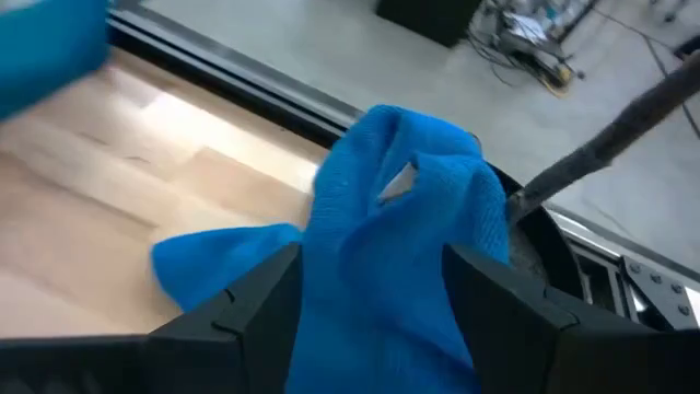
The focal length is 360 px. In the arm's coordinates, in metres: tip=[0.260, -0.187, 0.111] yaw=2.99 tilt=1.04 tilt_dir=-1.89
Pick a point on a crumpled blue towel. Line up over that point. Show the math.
Crumpled blue towel: pixel (399, 208)
Where the gripper would land: (355, 293)
Offset right in the picture ≈ 0.006 m
Offset up in the picture ≈ 0.018 m
Picture right, in the arm's axes = (cos(yaw), sin(yaw)) = (cos(2.99), sin(2.99)) = (-0.989, 0.151)
Picture up, in the arm's axes = (-sin(yaw), cos(yaw)) = (-0.151, -0.989)
Move = offset right × picture right + offset up × picture up = 0.006 × (-0.989, 0.151) + 0.018 × (-0.151, -0.989) = (-0.009, -0.017) m
Goal = tip + move = (0.260, -0.187) + (-0.009, -0.017) = (0.251, -0.204) m
Length of the move = √((-0.009)² + (-0.017)²) = 0.019 m
Lined up already (within 0.02 m)? 0.019 < 0.02, so yes
